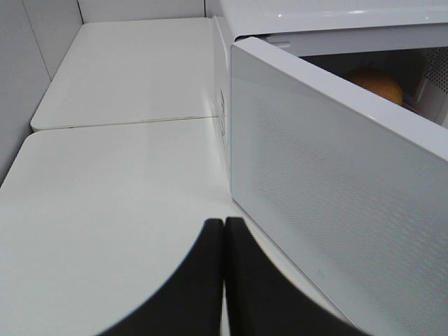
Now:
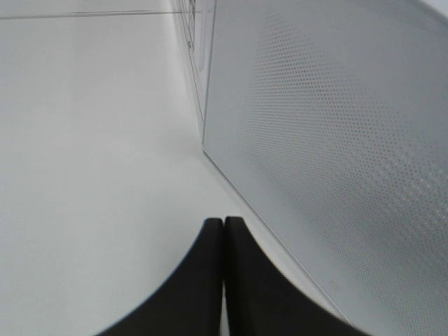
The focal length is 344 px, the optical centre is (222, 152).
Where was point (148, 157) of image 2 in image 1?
[194, 204]
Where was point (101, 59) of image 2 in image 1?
[163, 146]
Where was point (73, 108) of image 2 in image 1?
[145, 175]
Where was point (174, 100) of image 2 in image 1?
[212, 168]
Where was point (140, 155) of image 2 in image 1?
[188, 202]
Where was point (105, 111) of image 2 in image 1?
[165, 176]
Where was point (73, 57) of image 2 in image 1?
[145, 145]
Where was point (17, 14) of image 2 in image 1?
[110, 122]
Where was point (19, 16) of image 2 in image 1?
[111, 123]
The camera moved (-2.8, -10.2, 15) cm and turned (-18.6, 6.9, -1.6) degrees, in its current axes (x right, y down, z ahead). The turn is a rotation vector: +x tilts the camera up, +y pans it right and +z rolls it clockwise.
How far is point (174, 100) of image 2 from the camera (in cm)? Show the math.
In image 1: (212, 168)
Lens distortion: small
With the camera's turn undone = (212, 168) rotated by (18.6, -6.9, 1.6) degrees = (170, 52)
Parallax in y = 52 - 100 = -48 px
Pixels from centre = 52 - 152 = -100 px
Depth = (focal length * move down - pixels from centre * move ahead) / parallax = (344 * (-10.2) - (-100) * 15) / (-48) = (-3508.8 - (-1500)) / (-48) = -2008.8 / (-48) = 41.9 cm
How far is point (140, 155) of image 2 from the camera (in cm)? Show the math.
In image 1: (188, 202)
Lens distortion: small
With the camera's turn undone = (188, 202) rotated by (18.6, -6.9, 1.6) degrees = (145, 87)
Parallax in y = 87 - 155 = -68 px
Pixels from centre = 87 - 152 = -65 px
Depth = (focal length * move down - pixels from centre * move ahead) / parallax = (344 * (-10.2) - (-65) * 15) / (-68) = (-3508.8 - (-975)) / (-68) = -2533.8 / (-68) = 37.3 cm
